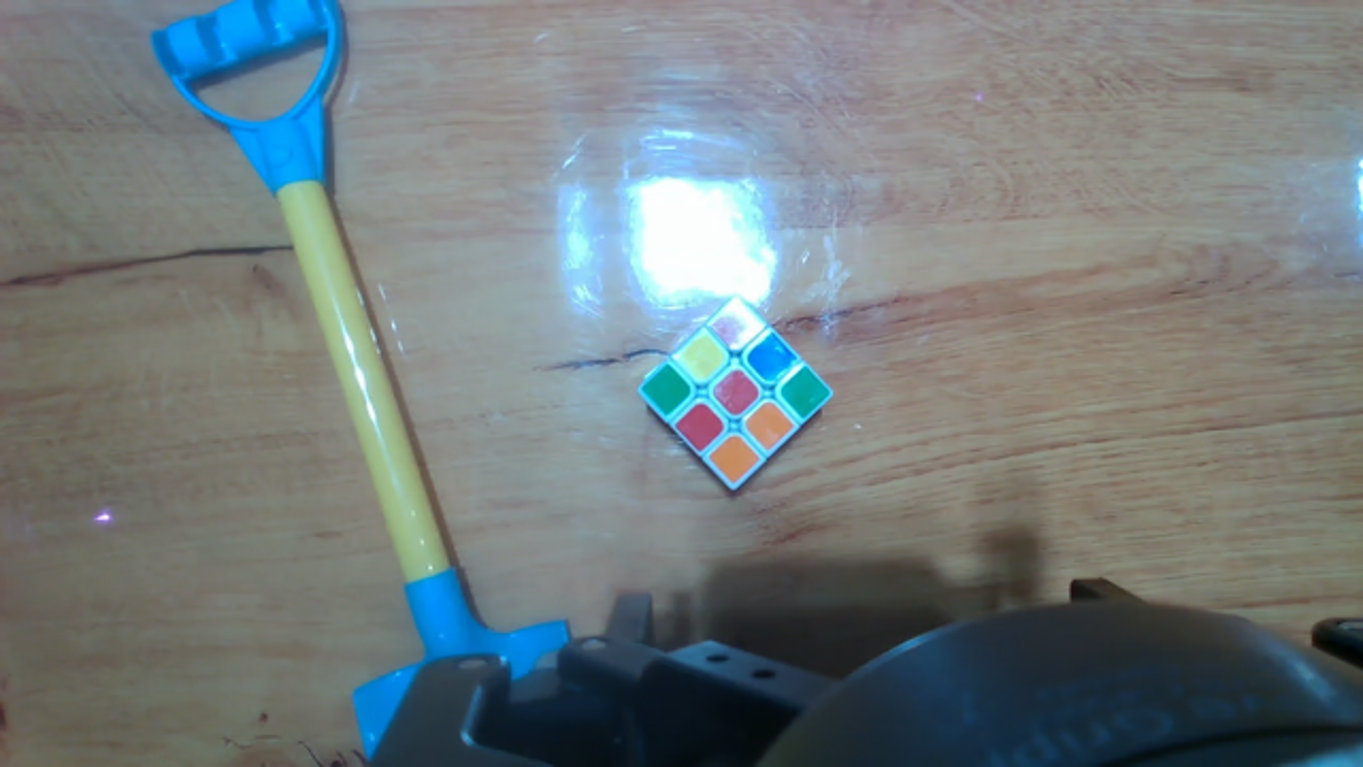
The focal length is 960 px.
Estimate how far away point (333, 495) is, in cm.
43.0
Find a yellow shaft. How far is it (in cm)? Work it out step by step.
Position in the image: (352, 341)
Endpoints: (299, 182), (428, 573)
Size in the image = √((428 − 299)² + (573 − 182)²) = 412 px
Physical size ≈ 17.2 cm
Depth = focal length × physical size / size in the image = 960 × 17.2 / 412 = 40.1 cm
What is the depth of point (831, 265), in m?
0.427
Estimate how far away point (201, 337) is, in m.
0.429
